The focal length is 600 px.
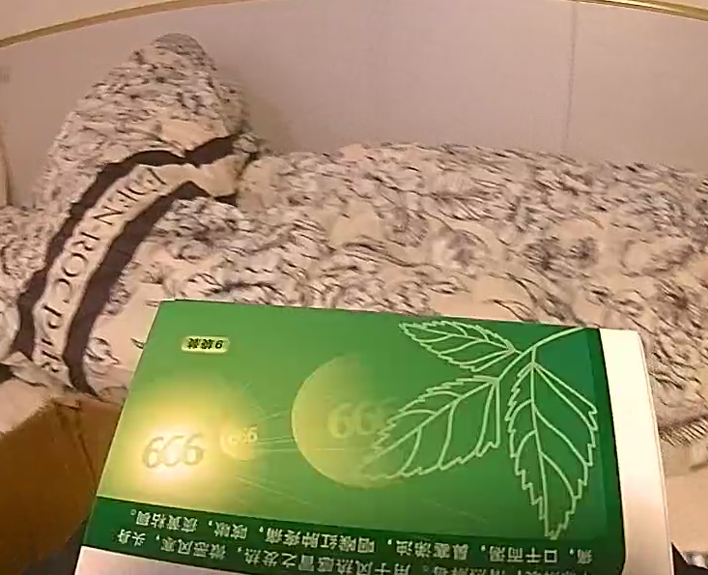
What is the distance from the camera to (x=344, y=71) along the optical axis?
1257 millimetres

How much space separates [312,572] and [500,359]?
0.047 m

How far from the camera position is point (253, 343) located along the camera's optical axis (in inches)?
4.08

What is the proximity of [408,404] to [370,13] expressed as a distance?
4.125 feet

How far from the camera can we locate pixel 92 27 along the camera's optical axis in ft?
4.618

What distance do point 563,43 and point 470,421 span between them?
1199mm

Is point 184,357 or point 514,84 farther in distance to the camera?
point 514,84

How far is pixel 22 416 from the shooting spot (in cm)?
73.0

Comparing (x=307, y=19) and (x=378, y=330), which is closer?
(x=378, y=330)

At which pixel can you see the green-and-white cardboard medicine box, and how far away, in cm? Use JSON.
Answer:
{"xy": [376, 535], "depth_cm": 8.1}

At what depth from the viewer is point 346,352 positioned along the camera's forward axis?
10.2 centimetres

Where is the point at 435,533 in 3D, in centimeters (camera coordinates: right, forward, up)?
(1.2, 8.1, -3.6)

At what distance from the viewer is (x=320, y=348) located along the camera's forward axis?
4.04 inches

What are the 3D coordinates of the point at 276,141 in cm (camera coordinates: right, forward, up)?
(-18.0, 136.1, 34.1)

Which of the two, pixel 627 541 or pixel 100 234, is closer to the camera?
pixel 627 541

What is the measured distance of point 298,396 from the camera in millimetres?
96

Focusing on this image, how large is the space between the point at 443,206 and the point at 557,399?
0.715 m

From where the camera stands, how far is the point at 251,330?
0.106 m
